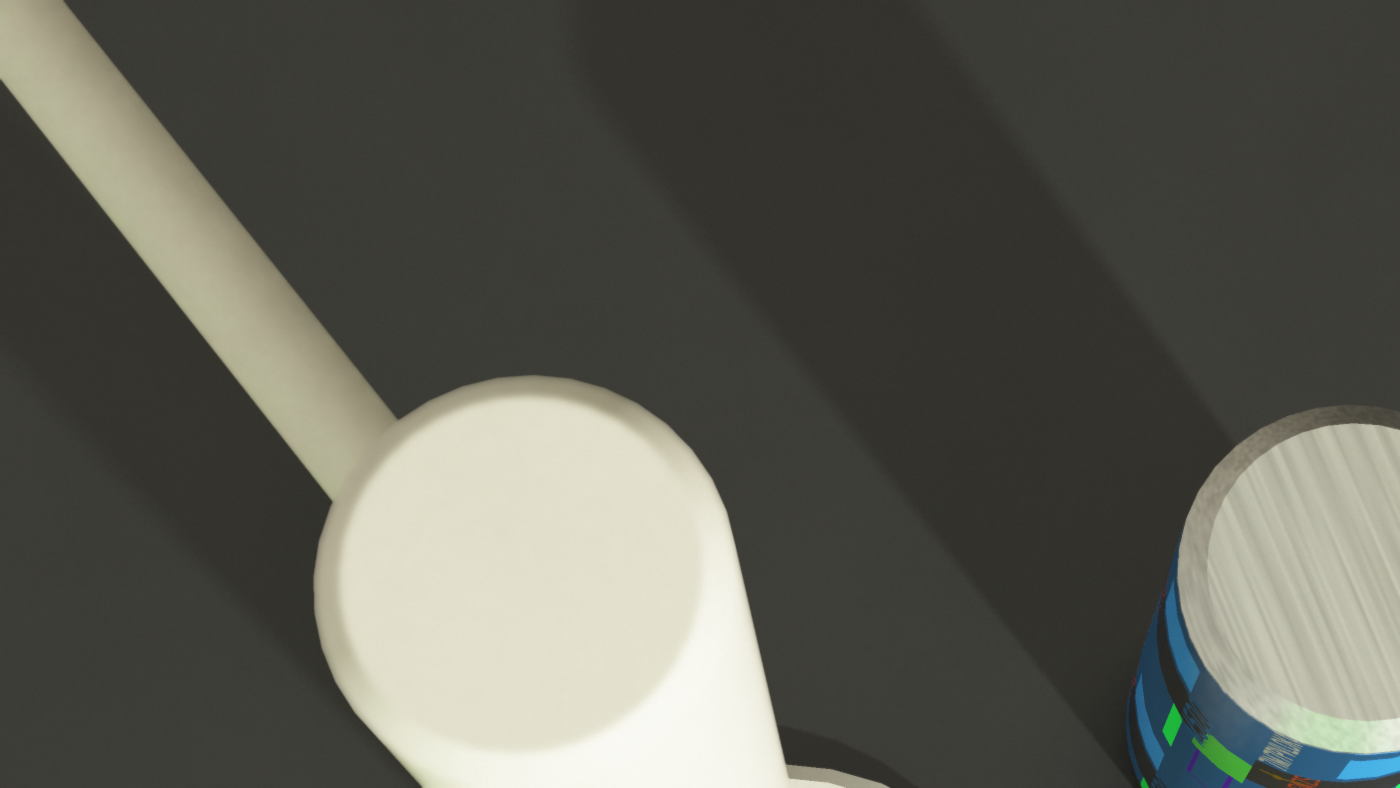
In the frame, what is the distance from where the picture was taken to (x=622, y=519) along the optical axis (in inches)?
8.35

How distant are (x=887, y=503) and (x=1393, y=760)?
0.159 meters

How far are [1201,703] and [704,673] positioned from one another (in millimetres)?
307

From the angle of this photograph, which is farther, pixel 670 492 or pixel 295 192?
pixel 295 192

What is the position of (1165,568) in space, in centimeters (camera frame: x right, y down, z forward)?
(8.8, 3.3, 62.3)

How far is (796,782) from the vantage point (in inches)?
23.71

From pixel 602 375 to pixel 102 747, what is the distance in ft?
0.391

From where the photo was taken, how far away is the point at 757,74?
656mm

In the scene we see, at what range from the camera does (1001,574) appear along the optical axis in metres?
0.625

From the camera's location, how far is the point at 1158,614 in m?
0.531

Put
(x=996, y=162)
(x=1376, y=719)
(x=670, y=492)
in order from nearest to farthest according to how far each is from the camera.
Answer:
(x=670, y=492)
(x=1376, y=719)
(x=996, y=162)

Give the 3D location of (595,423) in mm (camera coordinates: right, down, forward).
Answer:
(-7, 2, 214)

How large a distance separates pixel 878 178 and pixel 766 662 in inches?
3.91

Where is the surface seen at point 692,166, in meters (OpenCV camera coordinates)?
(-0.001, -0.045, 0.651)

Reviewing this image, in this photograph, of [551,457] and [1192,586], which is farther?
[1192,586]

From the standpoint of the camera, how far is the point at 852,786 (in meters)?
0.602

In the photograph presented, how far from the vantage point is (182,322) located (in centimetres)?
64.9

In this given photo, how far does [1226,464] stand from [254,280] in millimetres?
211

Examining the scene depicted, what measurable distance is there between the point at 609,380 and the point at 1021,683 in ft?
0.325

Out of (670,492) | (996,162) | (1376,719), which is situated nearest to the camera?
(670,492)

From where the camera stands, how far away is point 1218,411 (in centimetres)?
63.1

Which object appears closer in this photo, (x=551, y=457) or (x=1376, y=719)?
(x=551, y=457)

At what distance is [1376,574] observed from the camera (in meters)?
0.484
